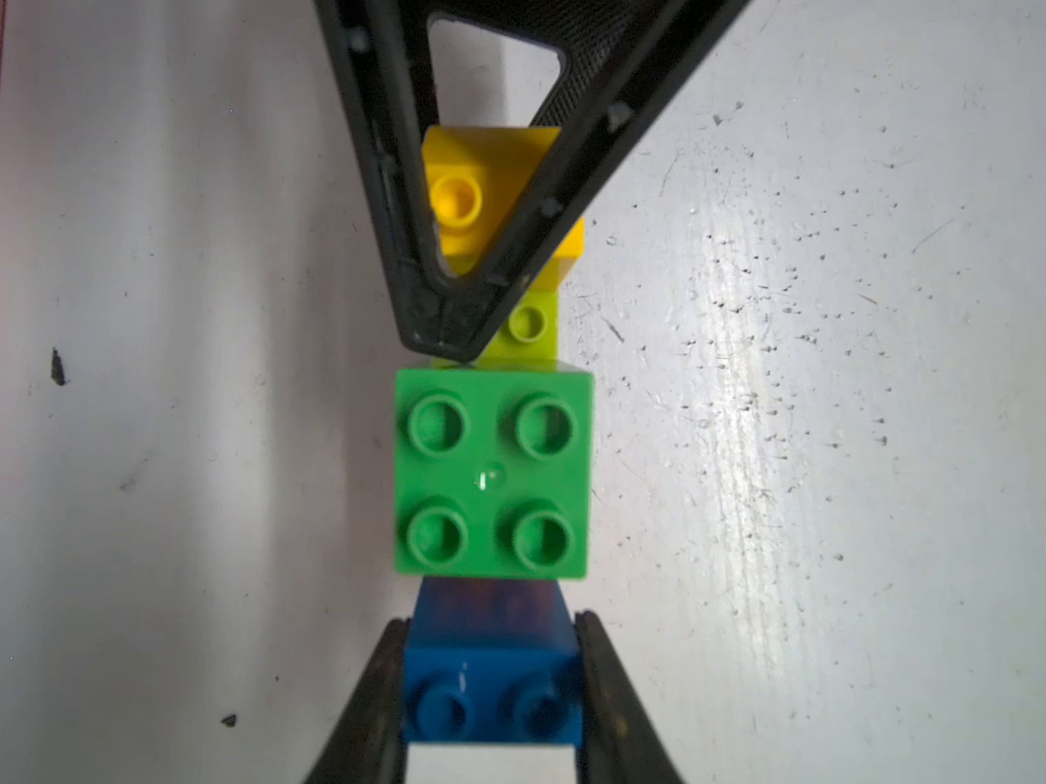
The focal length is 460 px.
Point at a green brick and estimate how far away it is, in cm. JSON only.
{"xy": [494, 431], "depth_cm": 7.9}
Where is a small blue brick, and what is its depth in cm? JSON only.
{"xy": [494, 687], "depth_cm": 7.4}
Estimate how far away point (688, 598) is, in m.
0.165
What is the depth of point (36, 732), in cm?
16.8
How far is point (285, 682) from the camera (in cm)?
16.7
